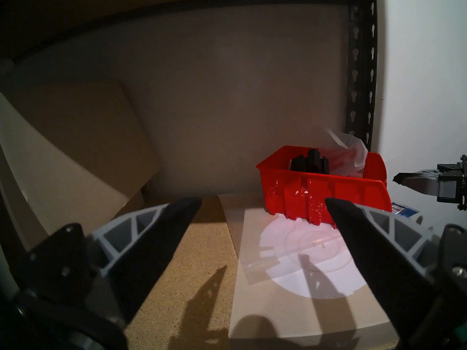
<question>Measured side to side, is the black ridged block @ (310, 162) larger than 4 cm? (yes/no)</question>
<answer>No.</answer>
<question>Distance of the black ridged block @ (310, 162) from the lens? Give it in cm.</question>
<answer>About 23.9 cm.</answer>
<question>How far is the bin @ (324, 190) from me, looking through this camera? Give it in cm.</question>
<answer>About 23.0 cm.</answer>
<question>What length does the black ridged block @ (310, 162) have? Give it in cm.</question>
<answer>About 4.7 cm.</answer>
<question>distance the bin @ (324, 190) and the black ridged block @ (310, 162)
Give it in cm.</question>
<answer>About 3.5 cm.</answer>
